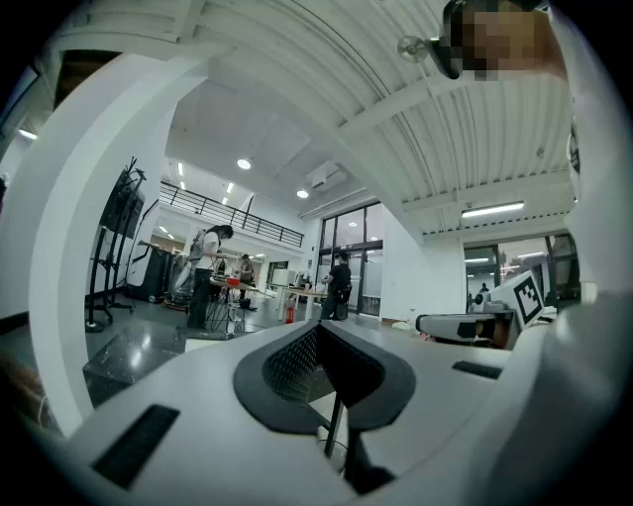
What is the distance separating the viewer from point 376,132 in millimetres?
1277

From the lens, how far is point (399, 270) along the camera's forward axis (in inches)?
135.86

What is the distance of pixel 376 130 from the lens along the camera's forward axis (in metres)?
1.256

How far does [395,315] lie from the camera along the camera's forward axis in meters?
3.232

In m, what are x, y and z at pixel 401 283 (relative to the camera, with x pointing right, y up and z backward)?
(2.084, -0.759, -3.349)

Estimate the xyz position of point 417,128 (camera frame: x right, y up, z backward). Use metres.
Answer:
(1.094, 1.351, -1.145)

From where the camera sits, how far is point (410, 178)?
1.796 meters

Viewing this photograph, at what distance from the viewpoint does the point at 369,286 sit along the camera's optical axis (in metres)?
3.829

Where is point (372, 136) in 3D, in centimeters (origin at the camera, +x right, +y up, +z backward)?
(61.8, 128.1, -133.2)

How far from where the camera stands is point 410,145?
4.332 ft

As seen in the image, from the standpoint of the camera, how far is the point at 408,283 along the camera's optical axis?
3.259 metres

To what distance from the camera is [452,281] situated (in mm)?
2701
